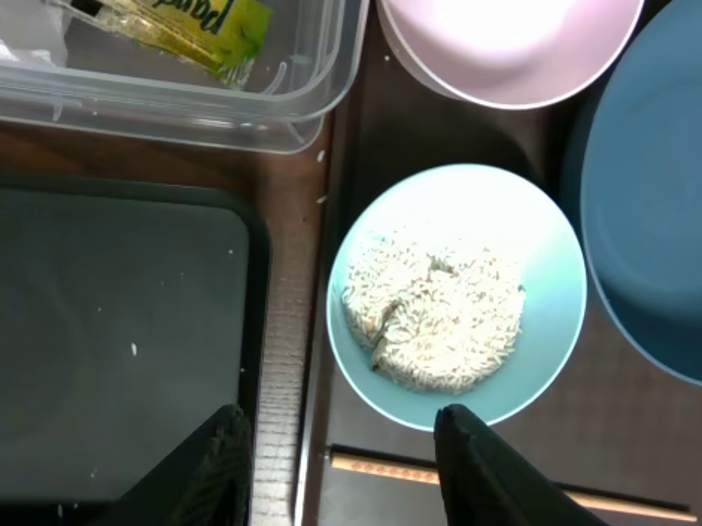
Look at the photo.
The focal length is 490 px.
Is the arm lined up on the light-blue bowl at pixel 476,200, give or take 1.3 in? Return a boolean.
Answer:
False
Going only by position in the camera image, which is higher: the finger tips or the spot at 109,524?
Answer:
The finger tips
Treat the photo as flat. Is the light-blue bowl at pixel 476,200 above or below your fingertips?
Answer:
Above
